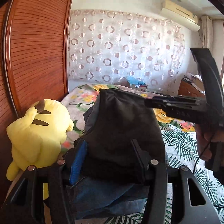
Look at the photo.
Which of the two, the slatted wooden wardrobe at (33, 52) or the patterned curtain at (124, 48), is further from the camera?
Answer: patterned curtain
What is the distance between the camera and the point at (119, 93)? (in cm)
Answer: 25.7
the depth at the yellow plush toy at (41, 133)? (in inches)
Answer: 13.6
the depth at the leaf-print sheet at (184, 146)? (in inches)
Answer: 11.4
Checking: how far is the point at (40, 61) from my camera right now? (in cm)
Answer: 53.7
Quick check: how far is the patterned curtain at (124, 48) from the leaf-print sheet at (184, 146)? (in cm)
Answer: 175.6
